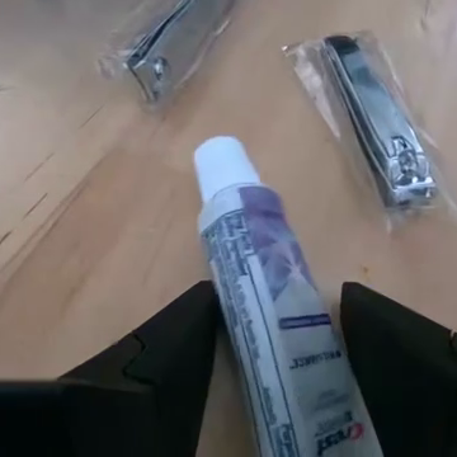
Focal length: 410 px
### What lateral and vertical jog brings the TCP onto the line toward the white toothpaste tube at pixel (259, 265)?
Just 0.6 cm to the left and 1.5 cm up.

### Where along the depth axis is the white toothpaste tube, counting from the camera?
Estimated at 9.6 cm.

